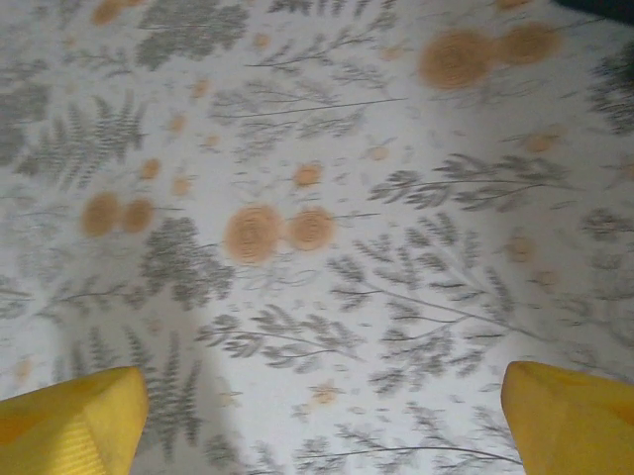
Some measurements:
From the lens, the spot at x=393, y=107 is about 25.1 cm away.
From where the picture was taken, the spot at x=288, y=414 is about 21.7 cm away.
Looking at the spot at x=470, y=397 and the spot at x=311, y=377, the one further back is the spot at x=311, y=377.
The spot at x=137, y=231 sits 29.6 cm from the camera.
The camera depth at the spot at x=465, y=154 is 22.6 cm.
The distance between the lens and the spot at x=602, y=120 is 20.6 cm.
